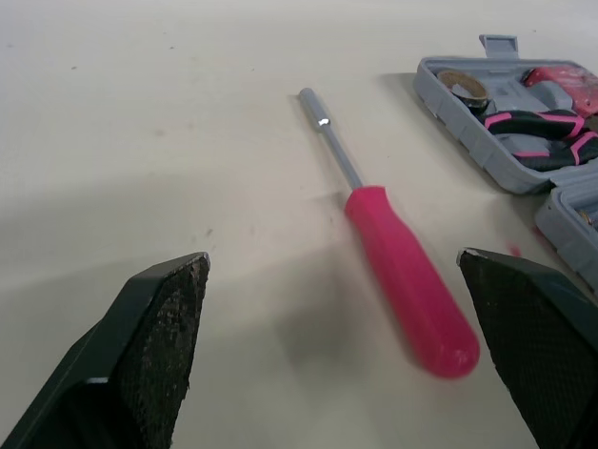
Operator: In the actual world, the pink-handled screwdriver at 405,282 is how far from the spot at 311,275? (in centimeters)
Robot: 3.6 cm
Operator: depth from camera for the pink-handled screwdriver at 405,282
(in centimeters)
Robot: 14.1 cm
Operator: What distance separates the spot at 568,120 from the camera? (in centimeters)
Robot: 25.4 cm
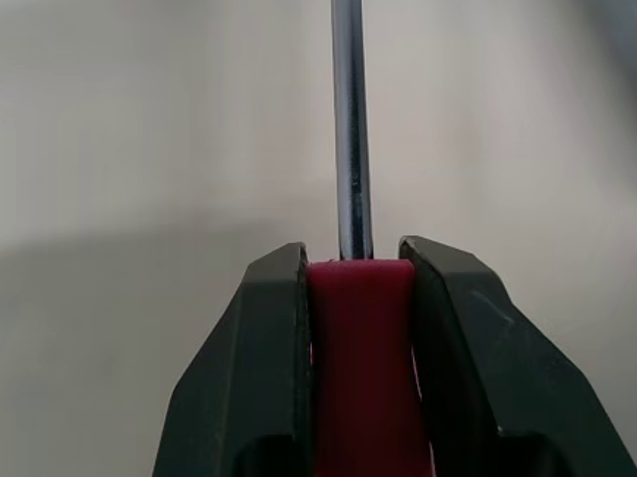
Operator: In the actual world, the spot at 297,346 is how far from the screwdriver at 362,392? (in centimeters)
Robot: 1.9 cm
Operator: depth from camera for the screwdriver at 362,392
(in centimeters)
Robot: 8.3 cm
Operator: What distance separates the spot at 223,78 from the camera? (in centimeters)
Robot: 13.9 cm
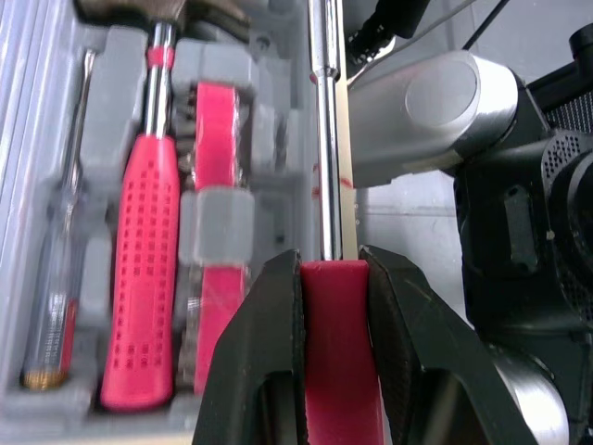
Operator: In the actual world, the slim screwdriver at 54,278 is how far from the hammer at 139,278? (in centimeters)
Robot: 3.0 cm
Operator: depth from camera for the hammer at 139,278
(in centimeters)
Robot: 13.2 cm
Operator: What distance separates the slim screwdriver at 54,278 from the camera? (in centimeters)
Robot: 13.0 cm
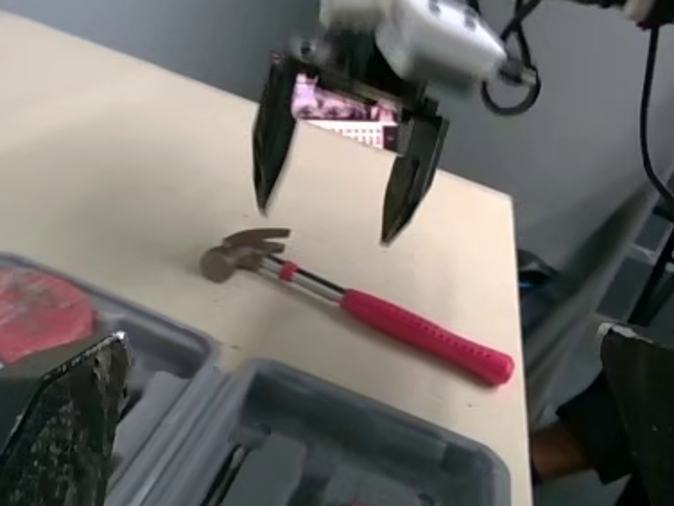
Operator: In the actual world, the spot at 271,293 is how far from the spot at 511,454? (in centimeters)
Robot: 15.0 cm
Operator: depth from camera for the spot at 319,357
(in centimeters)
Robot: 34.5 cm
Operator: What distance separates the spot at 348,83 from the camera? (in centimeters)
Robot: 32.5 cm
